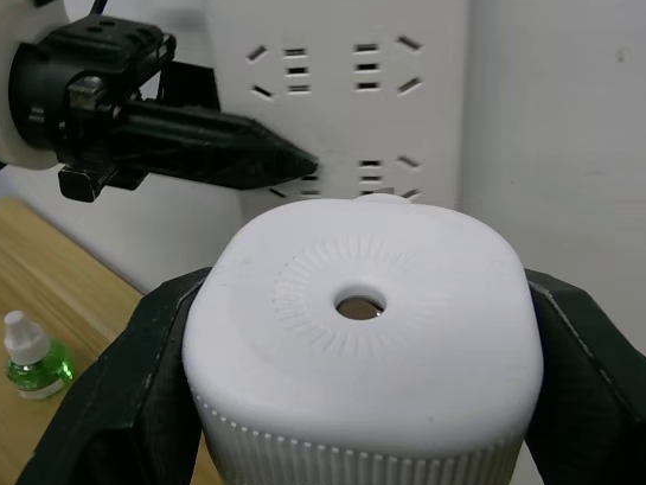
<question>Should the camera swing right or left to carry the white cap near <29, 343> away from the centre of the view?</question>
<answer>right</answer>
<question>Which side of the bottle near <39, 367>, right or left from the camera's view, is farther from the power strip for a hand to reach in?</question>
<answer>left</answer>
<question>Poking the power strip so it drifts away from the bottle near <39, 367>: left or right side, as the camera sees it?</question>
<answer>left</answer>
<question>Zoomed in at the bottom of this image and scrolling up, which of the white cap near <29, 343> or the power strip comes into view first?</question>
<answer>the white cap</answer>
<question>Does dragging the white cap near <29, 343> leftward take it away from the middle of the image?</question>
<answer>yes</answer>
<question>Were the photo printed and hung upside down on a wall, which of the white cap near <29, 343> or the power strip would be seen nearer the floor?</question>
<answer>the power strip</answer>
